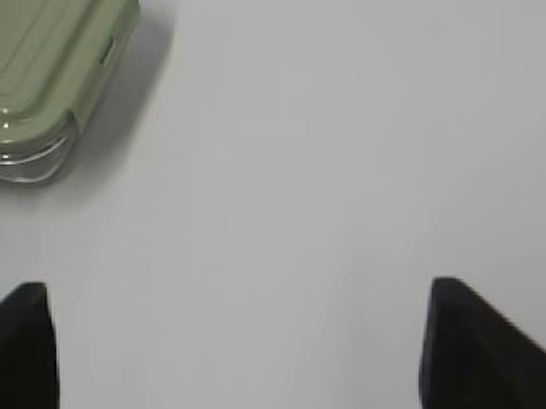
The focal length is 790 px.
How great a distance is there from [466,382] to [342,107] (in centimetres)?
33.0

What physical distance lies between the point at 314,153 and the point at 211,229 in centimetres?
6.9

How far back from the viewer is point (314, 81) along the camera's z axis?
430mm

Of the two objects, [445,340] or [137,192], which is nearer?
[445,340]

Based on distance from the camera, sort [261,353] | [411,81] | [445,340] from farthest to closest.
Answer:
[411,81], [261,353], [445,340]

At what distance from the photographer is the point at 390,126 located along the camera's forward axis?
1.369ft

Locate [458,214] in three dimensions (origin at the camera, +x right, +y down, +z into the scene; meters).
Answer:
(0.090, 0.005, 0.391)

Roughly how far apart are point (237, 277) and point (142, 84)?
12.7cm

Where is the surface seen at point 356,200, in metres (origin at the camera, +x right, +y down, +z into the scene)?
(0.041, -0.002, 0.392)

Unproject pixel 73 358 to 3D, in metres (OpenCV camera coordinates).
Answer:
(-0.087, 0.067, 0.343)

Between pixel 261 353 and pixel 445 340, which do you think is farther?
pixel 261 353

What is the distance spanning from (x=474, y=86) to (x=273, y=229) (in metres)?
0.144

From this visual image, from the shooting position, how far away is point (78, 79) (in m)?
0.353

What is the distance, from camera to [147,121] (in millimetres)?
412

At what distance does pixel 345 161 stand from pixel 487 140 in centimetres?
7.6

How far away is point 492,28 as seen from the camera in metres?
0.458

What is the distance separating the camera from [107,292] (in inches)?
14.17

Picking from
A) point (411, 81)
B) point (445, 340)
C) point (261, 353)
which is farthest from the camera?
point (411, 81)

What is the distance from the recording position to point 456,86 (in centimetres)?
43.4

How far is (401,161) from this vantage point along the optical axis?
1.330 ft

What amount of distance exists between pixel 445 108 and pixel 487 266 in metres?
0.094

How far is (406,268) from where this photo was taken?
375 mm
